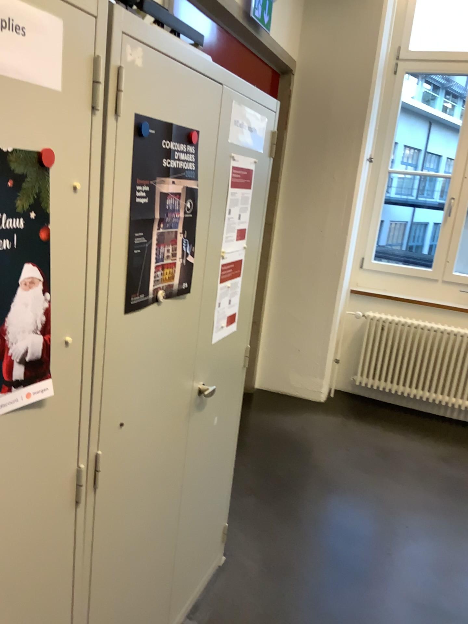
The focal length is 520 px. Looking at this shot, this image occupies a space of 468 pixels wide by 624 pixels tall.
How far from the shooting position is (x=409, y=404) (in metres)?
4.05

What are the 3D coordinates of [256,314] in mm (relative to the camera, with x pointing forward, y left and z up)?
(3979, -176, -71)

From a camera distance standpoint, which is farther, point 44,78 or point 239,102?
point 239,102

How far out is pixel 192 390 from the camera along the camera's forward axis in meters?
1.61

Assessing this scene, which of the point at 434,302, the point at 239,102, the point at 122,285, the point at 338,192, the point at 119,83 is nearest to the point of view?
the point at 119,83

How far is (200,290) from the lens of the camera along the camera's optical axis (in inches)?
60.3

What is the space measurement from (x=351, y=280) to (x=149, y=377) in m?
3.09

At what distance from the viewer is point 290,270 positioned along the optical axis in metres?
3.97

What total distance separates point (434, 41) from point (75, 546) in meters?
4.12

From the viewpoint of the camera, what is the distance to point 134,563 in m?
1.47

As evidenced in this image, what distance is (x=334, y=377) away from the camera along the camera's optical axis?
14.1ft

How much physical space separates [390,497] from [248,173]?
2.07m

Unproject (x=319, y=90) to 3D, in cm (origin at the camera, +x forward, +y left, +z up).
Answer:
(363, -61, 151)

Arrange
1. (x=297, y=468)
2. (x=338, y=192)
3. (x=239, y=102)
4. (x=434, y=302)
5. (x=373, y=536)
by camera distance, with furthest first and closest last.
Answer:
(x=434, y=302), (x=338, y=192), (x=297, y=468), (x=373, y=536), (x=239, y=102)

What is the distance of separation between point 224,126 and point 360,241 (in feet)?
9.13

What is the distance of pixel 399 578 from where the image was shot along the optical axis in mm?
2260

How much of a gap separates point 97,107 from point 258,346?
3306 millimetres

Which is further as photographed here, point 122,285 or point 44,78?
point 122,285

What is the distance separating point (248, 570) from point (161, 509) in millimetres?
863

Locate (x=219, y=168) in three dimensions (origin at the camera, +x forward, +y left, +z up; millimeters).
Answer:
(1505, 40, 398)

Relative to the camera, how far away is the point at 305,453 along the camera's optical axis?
128 inches

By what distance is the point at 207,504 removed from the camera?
2002 mm

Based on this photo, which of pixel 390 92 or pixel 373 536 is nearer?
pixel 373 536
